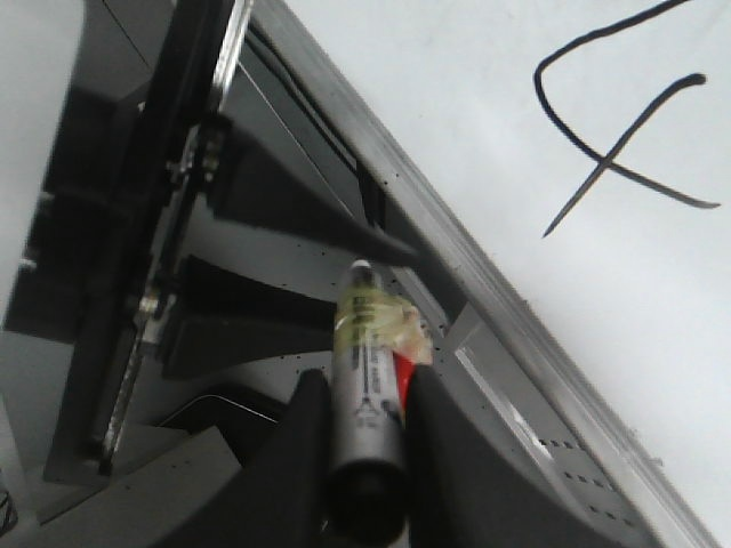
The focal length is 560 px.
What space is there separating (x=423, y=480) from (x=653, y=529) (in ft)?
0.608

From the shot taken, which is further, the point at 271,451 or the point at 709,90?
the point at 709,90

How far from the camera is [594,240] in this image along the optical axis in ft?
0.728

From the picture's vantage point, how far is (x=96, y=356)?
153mm

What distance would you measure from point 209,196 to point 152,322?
3.9 cm

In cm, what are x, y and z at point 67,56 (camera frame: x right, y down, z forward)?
(-4.5, -3.1, 8.4)

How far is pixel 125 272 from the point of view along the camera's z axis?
0.138 meters

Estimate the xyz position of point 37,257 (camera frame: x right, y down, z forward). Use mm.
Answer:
(-74, -1, 125)

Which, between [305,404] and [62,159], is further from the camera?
[62,159]

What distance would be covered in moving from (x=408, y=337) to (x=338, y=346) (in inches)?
0.75

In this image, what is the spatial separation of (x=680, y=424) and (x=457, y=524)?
7.43 inches

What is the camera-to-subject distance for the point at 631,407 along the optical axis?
225 mm

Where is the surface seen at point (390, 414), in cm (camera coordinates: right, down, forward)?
(0.4, 2.9, 10.7)

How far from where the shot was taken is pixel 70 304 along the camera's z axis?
0.136 meters

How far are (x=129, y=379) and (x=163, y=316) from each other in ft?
0.079

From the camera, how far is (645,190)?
0.207 metres

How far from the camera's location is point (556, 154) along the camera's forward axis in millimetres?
224

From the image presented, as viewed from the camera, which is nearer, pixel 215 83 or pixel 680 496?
pixel 215 83

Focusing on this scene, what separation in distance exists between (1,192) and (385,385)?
0.248ft

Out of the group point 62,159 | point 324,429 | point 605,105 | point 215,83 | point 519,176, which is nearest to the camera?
point 324,429

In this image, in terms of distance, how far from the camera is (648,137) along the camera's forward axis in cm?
20.4

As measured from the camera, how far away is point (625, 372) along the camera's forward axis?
8.83 inches

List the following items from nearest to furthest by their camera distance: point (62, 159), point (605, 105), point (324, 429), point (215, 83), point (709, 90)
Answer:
point (324, 429), point (62, 159), point (215, 83), point (709, 90), point (605, 105)
